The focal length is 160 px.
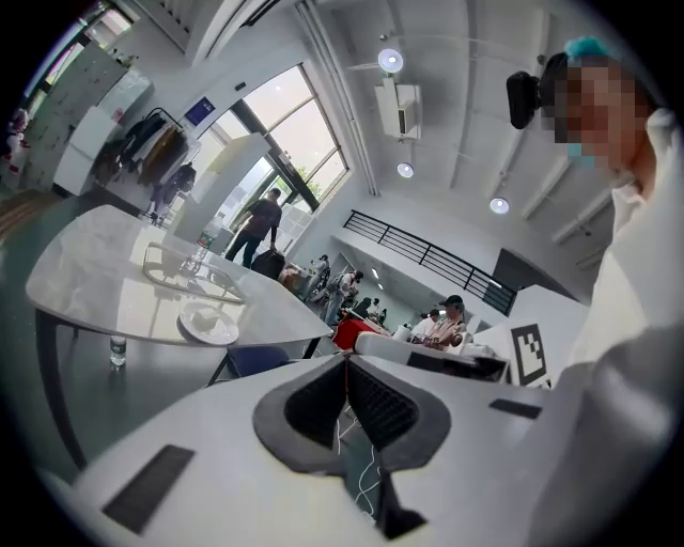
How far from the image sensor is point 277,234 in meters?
3.63

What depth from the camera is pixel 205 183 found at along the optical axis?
1.45 metres

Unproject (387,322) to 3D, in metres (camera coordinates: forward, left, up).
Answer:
(6.204, -1.731, -1.963)

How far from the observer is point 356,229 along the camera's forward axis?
563.6 cm

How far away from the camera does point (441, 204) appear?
4.92 m

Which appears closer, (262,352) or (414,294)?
(262,352)

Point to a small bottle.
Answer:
(118, 350)

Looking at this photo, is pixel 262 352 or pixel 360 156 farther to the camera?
pixel 360 156

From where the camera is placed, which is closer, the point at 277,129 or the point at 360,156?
the point at 277,129

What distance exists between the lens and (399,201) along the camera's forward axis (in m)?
5.47

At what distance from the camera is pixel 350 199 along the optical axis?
17.798ft

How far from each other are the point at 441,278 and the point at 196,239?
533.7 cm

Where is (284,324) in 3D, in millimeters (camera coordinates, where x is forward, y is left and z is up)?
(626, 247, -211)

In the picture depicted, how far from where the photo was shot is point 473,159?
11.021ft

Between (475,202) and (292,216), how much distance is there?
6105 millimetres

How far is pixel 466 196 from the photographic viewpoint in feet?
15.30

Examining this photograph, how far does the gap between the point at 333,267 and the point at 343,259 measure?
22.18 inches

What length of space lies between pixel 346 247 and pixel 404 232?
2164 millimetres
